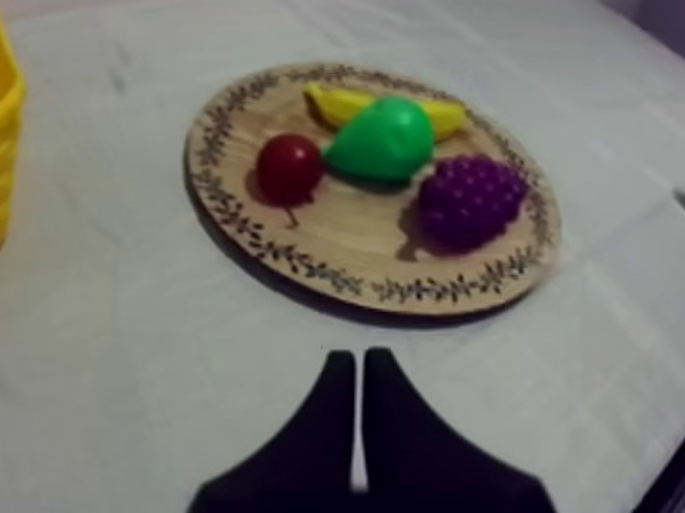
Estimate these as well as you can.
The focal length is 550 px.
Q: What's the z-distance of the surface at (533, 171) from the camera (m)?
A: 0.505m
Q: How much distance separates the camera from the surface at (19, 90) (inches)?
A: 10.2in
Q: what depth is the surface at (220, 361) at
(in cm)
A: 31.2cm
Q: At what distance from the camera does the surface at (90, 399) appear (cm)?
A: 27.4cm
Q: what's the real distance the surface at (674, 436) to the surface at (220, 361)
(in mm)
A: 327mm
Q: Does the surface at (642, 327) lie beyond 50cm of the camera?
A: No
